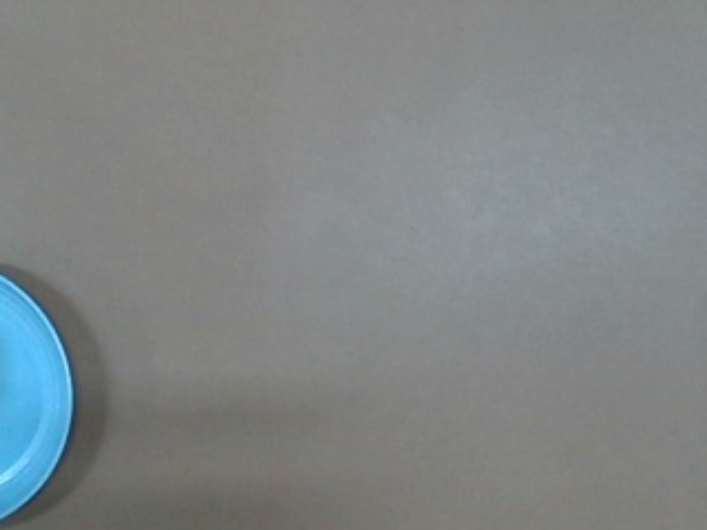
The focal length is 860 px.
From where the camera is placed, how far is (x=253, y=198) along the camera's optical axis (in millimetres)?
624

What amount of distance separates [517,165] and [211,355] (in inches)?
10.22

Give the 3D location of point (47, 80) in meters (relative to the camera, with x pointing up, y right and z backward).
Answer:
(0.133, -0.222, -0.630)

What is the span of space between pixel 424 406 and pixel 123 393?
22.1 cm

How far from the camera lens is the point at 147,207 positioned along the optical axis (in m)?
0.627

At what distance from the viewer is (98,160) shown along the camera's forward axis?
0.628 metres

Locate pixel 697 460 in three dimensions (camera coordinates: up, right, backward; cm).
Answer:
(-14.1, 24.8, -60.9)

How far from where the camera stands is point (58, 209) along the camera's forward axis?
0.629 m

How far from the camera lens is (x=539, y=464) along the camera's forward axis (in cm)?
61.3

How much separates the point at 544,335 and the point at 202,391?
0.821 ft

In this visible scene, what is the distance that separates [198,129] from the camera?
0.626 m

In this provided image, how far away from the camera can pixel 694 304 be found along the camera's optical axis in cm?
61.1

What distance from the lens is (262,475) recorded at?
2.035 feet

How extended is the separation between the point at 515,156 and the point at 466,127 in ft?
0.133

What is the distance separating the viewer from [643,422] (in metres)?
0.611

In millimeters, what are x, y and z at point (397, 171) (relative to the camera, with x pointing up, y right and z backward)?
(66, 32, -620)

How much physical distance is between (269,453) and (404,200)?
0.208 m

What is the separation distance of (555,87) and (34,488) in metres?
0.468
